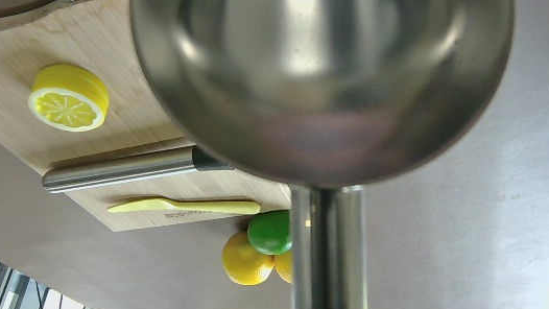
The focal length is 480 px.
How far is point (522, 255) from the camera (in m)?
0.682
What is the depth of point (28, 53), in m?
0.372
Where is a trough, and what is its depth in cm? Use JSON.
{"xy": [320, 6], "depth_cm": 12.2}
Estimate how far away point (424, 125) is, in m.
0.132
